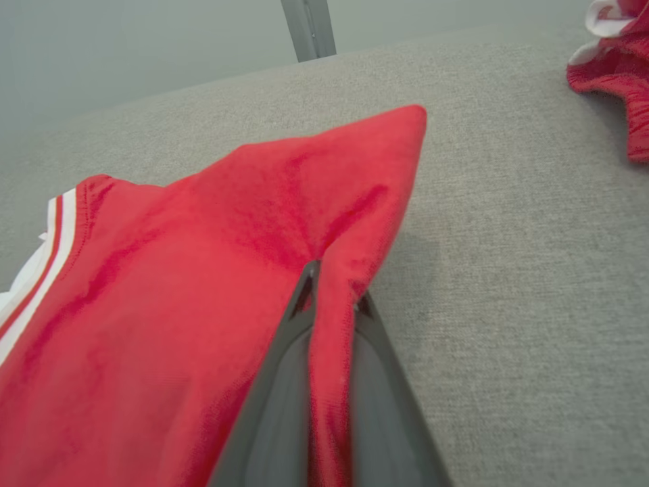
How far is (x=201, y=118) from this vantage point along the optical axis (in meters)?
0.282

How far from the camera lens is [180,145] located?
0.844 feet

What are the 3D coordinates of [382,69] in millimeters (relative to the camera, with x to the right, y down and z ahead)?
(48, -143, 273)

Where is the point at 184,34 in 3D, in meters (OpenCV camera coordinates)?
(-0.252, -0.378, 0.589)

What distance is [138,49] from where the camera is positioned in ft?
1.995

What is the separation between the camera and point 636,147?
149 mm

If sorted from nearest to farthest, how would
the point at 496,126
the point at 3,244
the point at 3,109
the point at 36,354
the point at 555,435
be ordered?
the point at 555,435
the point at 36,354
the point at 496,126
the point at 3,244
the point at 3,109

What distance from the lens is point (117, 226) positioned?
0.179 m

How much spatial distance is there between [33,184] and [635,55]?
1.415 ft

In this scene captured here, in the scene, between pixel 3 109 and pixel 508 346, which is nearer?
pixel 508 346

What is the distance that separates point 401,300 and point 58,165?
327 millimetres

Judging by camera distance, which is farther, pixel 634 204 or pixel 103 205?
pixel 103 205

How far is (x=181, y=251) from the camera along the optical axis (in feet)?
0.491

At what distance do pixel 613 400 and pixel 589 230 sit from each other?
69 mm

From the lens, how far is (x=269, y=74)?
0.329 meters

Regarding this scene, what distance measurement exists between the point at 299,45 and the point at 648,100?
57.8 cm

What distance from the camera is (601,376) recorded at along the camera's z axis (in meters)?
0.112

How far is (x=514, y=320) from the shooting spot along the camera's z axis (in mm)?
127

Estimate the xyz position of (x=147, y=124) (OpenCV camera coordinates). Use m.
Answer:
(-0.164, -0.111, 0.304)

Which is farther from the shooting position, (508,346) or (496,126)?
(496,126)

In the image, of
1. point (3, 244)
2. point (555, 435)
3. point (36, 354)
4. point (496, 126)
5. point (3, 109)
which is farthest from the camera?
point (3, 109)

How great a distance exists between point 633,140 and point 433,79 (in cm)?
13.2

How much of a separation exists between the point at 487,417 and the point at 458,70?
0.761ft
